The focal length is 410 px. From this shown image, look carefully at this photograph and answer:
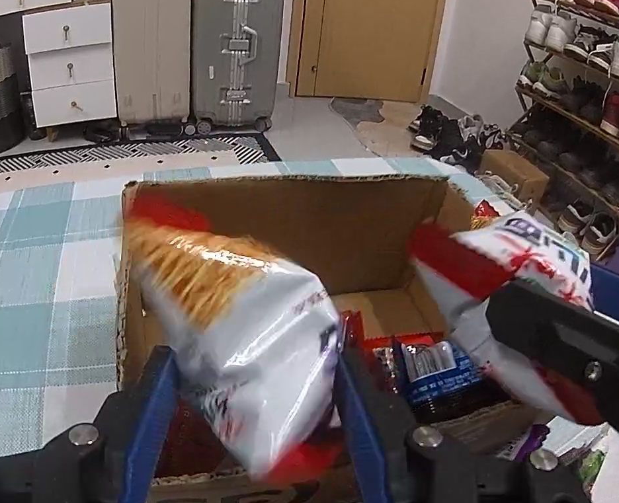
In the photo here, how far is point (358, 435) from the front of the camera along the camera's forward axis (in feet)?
0.274

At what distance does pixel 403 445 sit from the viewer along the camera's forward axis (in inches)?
2.90

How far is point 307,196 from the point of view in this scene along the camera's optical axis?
1.120 ft

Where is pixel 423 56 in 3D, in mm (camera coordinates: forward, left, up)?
(3295, -1075, 1747)

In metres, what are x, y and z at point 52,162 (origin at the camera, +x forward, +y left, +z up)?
(1.816, 1.347, 0.484)

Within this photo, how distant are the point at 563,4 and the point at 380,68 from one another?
169.7cm

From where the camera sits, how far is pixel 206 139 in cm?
224.4

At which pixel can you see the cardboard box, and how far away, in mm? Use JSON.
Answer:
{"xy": [288, 229], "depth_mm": 353}

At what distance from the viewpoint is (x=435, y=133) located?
2.922 m

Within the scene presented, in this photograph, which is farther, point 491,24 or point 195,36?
point 491,24

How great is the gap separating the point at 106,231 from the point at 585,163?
2730 millimetres

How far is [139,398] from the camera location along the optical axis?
84 mm

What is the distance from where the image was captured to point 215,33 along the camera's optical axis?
6.758 ft

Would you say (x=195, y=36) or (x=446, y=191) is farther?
(x=195, y=36)

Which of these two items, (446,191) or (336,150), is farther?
(336,150)

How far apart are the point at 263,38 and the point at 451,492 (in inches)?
98.48

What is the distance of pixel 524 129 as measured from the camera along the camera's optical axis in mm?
2649

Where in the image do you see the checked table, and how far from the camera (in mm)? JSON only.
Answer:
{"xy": [4, 288], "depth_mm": 367}

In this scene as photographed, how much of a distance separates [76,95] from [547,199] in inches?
120.84
